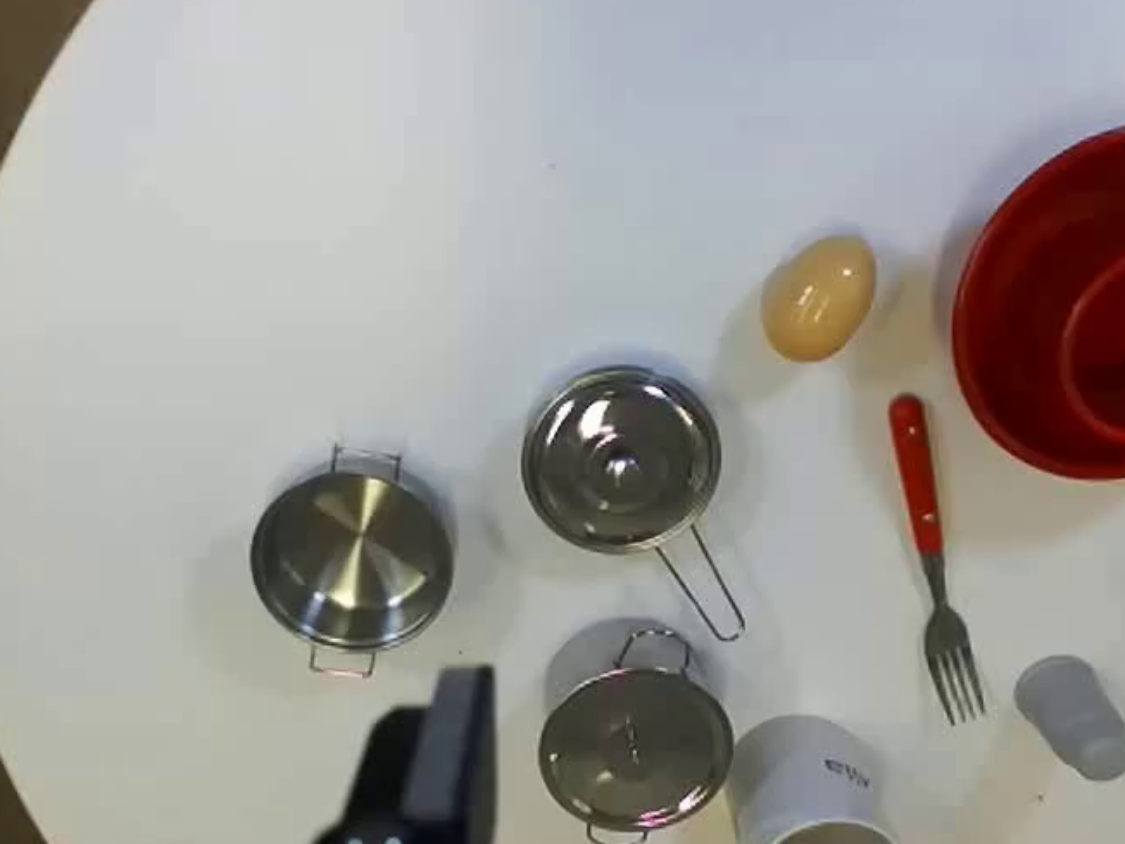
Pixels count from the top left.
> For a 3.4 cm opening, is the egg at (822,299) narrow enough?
No
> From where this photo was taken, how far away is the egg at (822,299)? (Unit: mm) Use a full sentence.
From the lens, the egg at (822,299) is about 582 mm away.
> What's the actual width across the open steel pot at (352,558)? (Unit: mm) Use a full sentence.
The estimated width of the open steel pot at (352,558) is 102 mm.
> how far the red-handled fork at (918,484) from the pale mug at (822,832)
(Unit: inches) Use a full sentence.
The pale mug at (822,832) lies at a distance from the red-handled fork at (918,484) of about 8.2 in.
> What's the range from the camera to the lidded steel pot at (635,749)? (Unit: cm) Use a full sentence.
In this image, the depth of the lidded steel pot at (635,749) is roughly 65.9 cm.
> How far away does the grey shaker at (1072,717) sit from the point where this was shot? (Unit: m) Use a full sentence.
Relative to the camera, the grey shaker at (1072,717) sits at a depth of 0.683 m.
